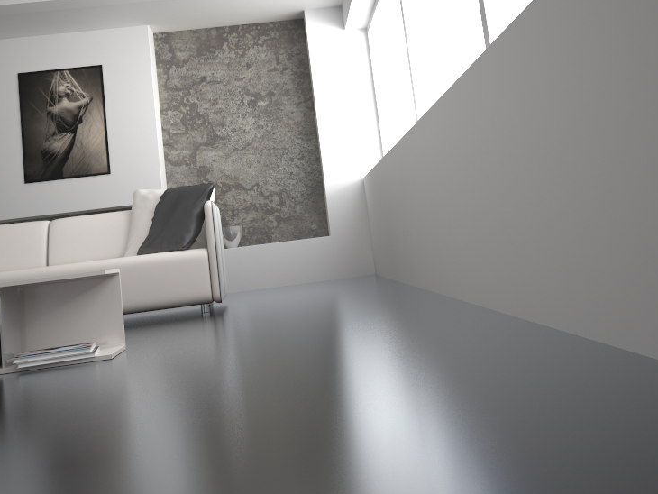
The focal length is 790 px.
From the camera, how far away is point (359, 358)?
2.17 m

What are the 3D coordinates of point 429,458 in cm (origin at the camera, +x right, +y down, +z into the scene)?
(14, 28, 114)

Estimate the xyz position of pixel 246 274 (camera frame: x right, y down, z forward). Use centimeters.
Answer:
(-73, 23, 717)

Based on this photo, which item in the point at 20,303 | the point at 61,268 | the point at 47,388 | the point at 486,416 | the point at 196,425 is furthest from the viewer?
the point at 61,268

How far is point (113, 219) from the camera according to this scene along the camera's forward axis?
5.37 m

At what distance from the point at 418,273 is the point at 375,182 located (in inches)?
69.7

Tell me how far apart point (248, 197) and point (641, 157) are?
608 centimetres

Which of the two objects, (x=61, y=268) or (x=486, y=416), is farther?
(x=61, y=268)

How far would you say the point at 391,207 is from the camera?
545cm

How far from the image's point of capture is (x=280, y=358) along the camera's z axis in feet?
7.78

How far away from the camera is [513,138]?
2.36 metres

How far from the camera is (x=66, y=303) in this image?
320cm

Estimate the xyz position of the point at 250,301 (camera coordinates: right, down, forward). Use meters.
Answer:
(-0.53, 0.36, 5.44)

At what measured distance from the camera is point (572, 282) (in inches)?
80.2

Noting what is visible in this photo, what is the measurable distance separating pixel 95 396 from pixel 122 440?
62cm

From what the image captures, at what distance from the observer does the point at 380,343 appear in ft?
7.94

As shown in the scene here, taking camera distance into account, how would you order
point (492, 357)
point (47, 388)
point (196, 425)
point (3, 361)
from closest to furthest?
point (196, 425) < point (492, 357) < point (47, 388) < point (3, 361)

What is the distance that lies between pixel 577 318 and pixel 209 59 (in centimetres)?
600

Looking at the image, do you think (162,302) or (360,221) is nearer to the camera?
(162,302)

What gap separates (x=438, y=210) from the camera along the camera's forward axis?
12.3 ft

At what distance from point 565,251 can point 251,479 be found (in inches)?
46.7

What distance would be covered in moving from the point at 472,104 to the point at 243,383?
4.45 feet

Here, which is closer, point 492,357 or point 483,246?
point 492,357
